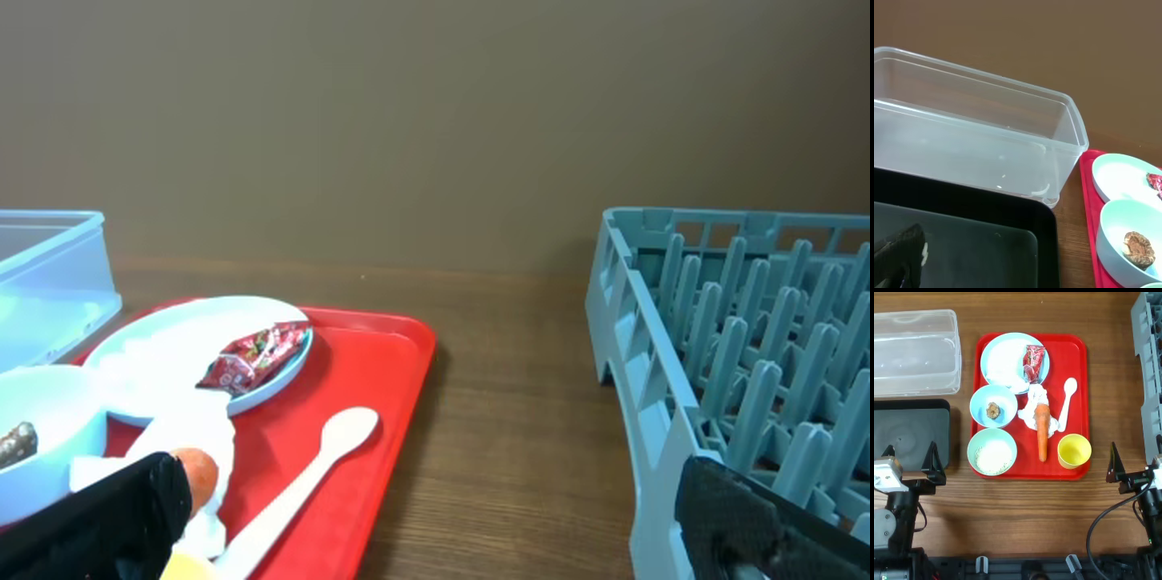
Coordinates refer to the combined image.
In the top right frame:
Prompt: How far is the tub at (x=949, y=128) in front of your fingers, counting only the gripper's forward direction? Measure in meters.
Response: 0.191 m

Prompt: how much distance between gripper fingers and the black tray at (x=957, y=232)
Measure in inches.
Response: 8.7 in

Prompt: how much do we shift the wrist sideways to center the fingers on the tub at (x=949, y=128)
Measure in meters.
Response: 0.113 m left

